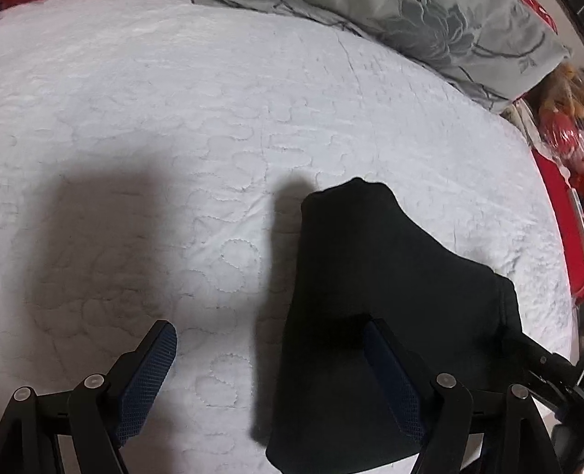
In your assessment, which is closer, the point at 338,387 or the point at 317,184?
the point at 338,387

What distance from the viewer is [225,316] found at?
0.153m

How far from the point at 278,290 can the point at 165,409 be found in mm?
96

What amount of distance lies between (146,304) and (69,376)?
0.213 feet

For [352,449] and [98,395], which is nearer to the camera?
[98,395]

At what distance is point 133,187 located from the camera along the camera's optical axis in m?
0.163

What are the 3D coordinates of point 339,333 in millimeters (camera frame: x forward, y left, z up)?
(130, -23, -45)

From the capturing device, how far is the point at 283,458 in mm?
108

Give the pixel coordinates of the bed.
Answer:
(127, 125)

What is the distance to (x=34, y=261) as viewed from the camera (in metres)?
0.122

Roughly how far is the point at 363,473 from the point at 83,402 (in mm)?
174

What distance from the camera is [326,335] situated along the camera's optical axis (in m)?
0.129

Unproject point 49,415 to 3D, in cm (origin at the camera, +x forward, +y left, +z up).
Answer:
(4.8, 6.9, -5.2)

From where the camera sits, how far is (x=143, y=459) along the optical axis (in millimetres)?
104

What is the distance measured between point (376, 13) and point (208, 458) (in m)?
0.459

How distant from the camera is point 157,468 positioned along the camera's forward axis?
0.342ft

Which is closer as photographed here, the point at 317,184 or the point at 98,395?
the point at 98,395

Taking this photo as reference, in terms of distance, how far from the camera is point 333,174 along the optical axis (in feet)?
0.725
